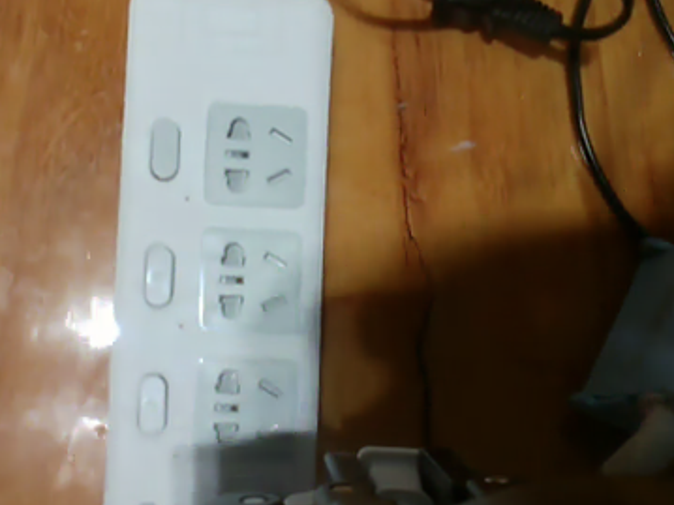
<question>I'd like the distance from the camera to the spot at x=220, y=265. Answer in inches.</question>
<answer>About 11.0 in</answer>
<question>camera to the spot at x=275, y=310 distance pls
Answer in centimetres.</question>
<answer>About 28.1 cm</answer>
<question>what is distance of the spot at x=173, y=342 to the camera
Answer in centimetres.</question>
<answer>About 27.5 cm</answer>
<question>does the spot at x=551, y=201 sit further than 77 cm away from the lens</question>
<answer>No</answer>
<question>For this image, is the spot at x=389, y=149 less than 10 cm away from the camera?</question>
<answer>No</answer>
